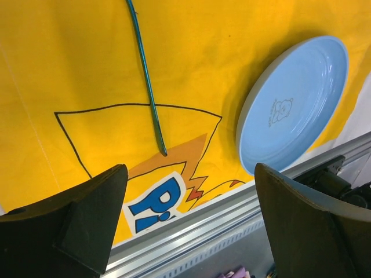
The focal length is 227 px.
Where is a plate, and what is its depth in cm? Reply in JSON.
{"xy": [295, 104], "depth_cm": 32.1}
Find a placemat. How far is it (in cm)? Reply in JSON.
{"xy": [69, 63], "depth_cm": 15.5}
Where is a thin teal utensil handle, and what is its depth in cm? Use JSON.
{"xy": [148, 87], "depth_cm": 19.3}
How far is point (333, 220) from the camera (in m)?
0.065
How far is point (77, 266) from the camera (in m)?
0.085
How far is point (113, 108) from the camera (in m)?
0.188
